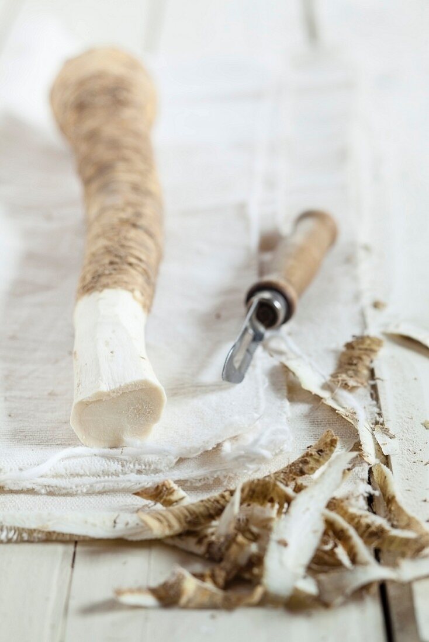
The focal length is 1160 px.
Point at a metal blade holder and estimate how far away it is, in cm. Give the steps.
Position in the image: (255, 332)
Edges: (226, 380), (277, 291)
Apparent size = √((277 − 226)² + (380 − 291)²) = 103 px
Actual size ≈ 4.5 cm
Distance = focal length × actual size ÷ apparent size = 1160 × 4.5 ÷ 103 = 50.7 cm
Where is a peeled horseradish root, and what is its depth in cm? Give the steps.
Position in the image: (112, 244)
Edges: (109, 49), (118, 443)
Apparent size = √((118 − 109)² + (443 − 49)²) = 394 px
Actual size ≈ 18.4 cm
Distance = focal length × actual size ÷ apparent size = 1160 × 18.4 ÷ 394 = 54.2 cm
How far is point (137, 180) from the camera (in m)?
0.583
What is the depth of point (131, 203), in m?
0.564
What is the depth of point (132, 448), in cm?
45.4
